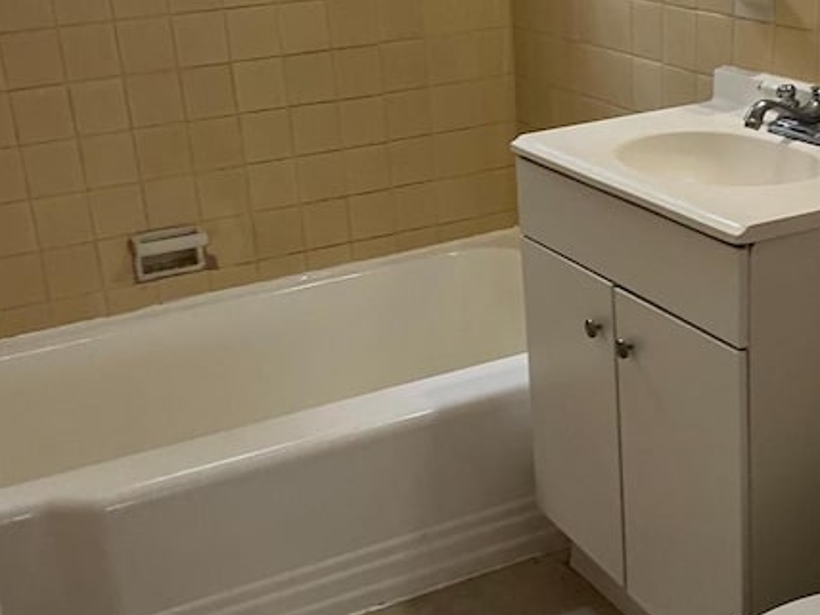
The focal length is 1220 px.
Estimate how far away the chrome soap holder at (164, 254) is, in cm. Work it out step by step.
Opposite edges: (131, 259), (208, 246)
Real span ≈ 17.4 cm
Span in the image = √((208 − 131)² + (259 − 246)²) = 78 px
Distance from the camera = focal length × real span / span in the image = 1220 × 17.4 / 78 = 272.2 cm
